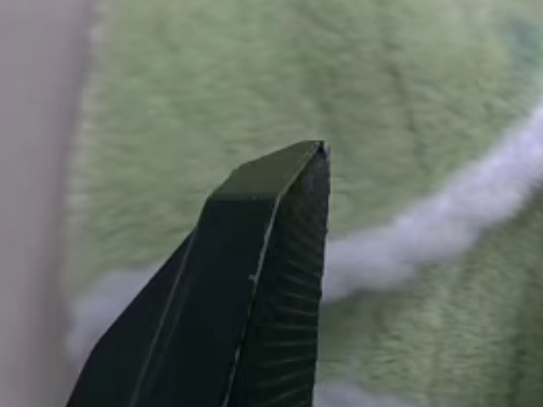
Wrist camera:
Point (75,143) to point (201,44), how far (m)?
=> Roughly 0.029 m
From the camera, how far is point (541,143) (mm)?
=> Roughly 121 mm
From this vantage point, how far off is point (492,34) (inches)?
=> Roughly 5.1 in
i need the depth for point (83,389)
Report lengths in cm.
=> Roughly 6.9 cm
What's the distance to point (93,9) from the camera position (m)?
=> Roughly 0.160 m
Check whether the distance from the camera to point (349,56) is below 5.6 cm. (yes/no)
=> No
